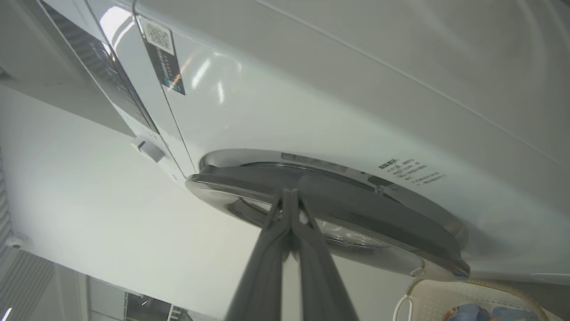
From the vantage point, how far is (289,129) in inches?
6.18

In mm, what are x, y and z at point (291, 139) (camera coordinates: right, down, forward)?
(5, -29, 166)

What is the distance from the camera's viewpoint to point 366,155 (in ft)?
0.500

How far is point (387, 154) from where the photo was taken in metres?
0.145

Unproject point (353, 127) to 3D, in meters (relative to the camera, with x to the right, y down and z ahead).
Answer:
(0.042, -0.031, 0.134)

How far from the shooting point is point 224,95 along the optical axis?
5.95 inches

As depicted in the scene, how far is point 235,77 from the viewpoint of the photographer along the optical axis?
13.3cm

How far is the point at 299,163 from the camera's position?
19.1cm

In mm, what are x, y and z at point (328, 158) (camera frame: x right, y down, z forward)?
(34, -15, 170)

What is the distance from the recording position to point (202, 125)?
7.78 inches

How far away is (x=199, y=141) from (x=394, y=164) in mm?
185

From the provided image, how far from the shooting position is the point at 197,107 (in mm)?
177

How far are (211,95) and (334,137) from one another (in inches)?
3.65

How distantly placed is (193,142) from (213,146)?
0.104ft

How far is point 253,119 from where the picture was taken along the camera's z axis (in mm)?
161
